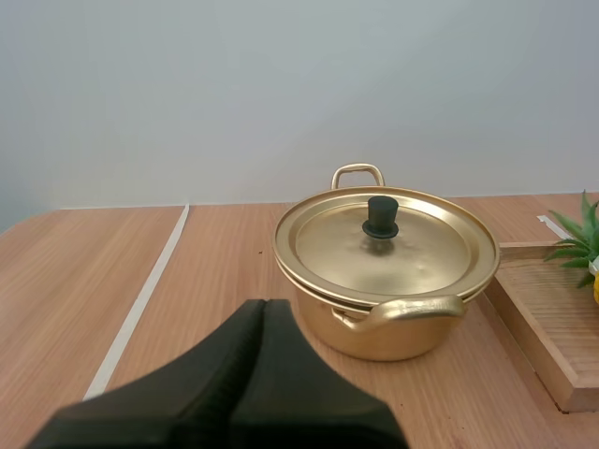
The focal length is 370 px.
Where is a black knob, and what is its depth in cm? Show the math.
Location: (379, 226)
Edge pixels: (380, 195), (380, 238)
Size in the image = 238 - 195 = 43 px
Actual size ≈ 3.3 cm
Distance = focal length × actual size / size in the image = 370 × 3.3 / 43 = 28.4 cm
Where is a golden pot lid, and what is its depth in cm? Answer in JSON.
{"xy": [340, 243], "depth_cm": 28.1}
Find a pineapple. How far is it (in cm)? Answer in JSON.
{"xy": [581, 248], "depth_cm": 31.9}
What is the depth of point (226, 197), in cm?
49.7
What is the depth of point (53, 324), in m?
0.315
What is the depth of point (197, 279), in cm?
36.4
